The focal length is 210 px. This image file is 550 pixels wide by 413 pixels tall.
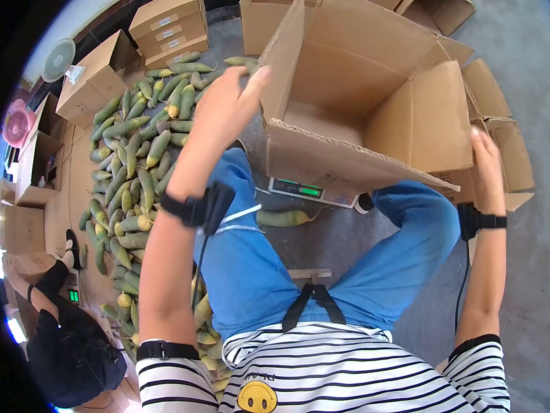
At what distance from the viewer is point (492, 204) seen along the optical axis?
19.5 centimetres

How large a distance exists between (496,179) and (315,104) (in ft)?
1.930

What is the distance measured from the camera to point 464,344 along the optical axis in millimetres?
164

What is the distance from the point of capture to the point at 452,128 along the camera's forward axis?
28.3 centimetres

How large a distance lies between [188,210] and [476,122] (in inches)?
29.27

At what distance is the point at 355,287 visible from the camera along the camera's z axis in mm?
408

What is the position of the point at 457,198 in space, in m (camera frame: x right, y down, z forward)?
(0.701, -0.039, 0.594)

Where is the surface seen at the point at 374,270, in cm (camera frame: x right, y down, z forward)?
(21.1, 13.8, 40.1)

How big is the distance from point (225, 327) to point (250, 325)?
61 mm

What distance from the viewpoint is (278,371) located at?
0.204 m

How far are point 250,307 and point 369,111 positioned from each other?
2.191 feet

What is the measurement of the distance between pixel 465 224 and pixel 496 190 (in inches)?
3.63

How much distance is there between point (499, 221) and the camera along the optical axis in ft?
0.613

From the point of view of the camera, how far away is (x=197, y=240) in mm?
301

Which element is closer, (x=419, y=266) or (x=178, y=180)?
(x=178, y=180)

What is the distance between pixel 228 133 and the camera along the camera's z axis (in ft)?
0.688

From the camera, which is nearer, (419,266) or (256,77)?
(256,77)

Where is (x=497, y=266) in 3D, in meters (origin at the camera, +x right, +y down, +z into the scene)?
(0.338, 0.092, 0.177)

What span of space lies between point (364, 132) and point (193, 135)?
63.7 centimetres

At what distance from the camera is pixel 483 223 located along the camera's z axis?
8.69 inches
